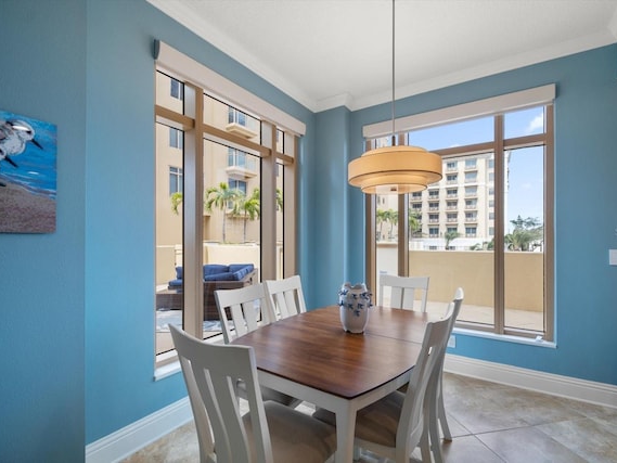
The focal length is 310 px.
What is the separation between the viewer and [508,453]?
6.05 ft

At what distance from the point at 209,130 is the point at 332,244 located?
5.82 feet

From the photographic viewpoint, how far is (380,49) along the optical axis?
2.59 meters

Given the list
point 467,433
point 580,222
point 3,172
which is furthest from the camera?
point 580,222

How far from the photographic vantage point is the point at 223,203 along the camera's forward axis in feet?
9.76

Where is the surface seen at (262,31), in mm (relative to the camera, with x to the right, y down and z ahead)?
(-352, -1539, 2374)

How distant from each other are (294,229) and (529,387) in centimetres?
258

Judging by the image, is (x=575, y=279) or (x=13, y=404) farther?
(x=575, y=279)

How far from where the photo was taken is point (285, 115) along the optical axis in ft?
10.4

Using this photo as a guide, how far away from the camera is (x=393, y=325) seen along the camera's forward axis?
1925mm

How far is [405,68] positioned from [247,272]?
2507 millimetres

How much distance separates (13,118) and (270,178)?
205 centimetres

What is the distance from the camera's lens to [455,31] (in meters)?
2.37

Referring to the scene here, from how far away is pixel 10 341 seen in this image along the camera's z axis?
1225mm

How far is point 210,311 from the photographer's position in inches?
112

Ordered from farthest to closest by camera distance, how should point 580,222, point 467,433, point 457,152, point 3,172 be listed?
point 457,152
point 580,222
point 467,433
point 3,172

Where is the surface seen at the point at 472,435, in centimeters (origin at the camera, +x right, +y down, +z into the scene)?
(108, 134, 202)

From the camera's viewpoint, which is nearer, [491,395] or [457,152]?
[491,395]

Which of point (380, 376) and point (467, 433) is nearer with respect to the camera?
point (380, 376)

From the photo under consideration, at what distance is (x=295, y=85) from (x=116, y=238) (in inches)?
91.9

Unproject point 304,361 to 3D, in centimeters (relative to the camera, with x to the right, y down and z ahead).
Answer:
(-2, 59, 139)

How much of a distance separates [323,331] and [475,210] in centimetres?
216

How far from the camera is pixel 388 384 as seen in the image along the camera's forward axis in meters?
1.22
